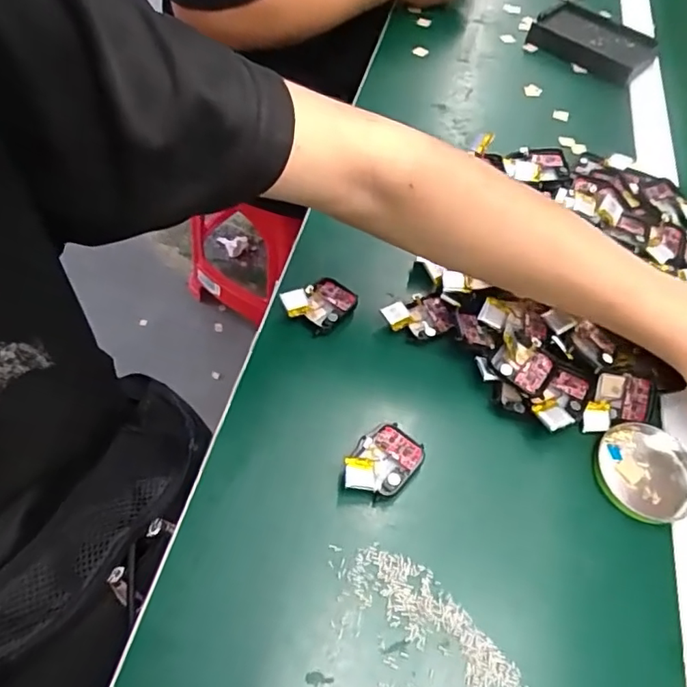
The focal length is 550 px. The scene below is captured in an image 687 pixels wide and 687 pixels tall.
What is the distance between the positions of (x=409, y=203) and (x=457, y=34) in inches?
18.54

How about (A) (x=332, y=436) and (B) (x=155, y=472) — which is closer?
(A) (x=332, y=436)

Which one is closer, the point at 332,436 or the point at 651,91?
the point at 332,436

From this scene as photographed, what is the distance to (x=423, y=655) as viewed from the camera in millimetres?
298

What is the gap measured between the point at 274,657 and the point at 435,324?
0.798ft

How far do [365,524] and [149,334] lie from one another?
3.325 feet

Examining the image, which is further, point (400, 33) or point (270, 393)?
point (400, 33)

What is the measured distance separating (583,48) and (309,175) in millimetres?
529

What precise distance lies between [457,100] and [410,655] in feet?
1.749

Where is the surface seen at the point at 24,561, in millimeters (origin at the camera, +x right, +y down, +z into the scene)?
(-215, 147, 370)

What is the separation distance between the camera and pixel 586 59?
64.6 cm

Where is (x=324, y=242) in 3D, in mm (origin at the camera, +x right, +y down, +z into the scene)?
(-17, -86, 469)

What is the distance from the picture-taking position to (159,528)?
1.254 feet

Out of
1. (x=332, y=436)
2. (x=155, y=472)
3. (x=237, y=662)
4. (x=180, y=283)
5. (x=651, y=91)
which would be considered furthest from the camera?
(x=180, y=283)

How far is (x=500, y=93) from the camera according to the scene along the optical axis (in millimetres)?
608

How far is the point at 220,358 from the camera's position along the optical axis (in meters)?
1.236

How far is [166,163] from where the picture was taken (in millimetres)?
251

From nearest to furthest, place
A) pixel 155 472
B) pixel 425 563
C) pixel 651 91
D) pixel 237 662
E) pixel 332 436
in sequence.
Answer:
pixel 237 662 → pixel 425 563 → pixel 332 436 → pixel 155 472 → pixel 651 91

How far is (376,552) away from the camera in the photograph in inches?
12.77

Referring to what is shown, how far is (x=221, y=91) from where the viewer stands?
0.250 m

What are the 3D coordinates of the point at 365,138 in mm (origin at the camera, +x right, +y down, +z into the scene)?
(12, -115, 307)

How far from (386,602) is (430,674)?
0.041 m

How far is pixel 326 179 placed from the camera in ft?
1.003
